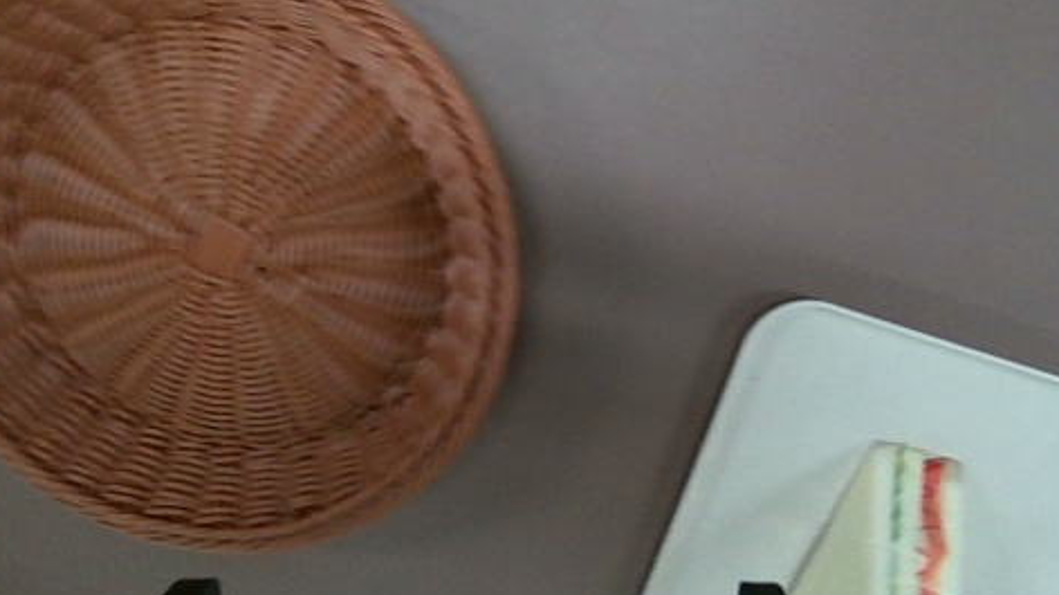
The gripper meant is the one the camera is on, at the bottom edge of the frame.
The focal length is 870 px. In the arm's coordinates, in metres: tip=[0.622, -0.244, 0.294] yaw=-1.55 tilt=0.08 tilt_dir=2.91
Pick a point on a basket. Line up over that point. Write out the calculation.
Basket: pixel (194, 203)
Where the gripper would land: (535, 277)
Error right in the picture ≈ -0.165 m
Error up in the picture ≈ 0.041 m
Picture right, in the arm's axes = (cos(yaw), sin(yaw)) = (cos(-1.55), sin(-1.55)) = (0.021, -1.000)
Picture up, in the arm's axes = (-sin(yaw), cos(yaw)) = (1.000, 0.021)
Move = error right × picture right + error up × picture up = -0.165 × (0.021, -1.000) + 0.041 × (1.000, 0.021) = (0.038, 0.166) m
Goal = tip + move = (0.622, -0.244) + (0.038, 0.166) = (0.660, -0.078) m
Length of the move = √(0.038² + 0.166²) = 0.170 m
Lined up before moving (within 0.02 m)? 0.170 ≥ 0.02, so no
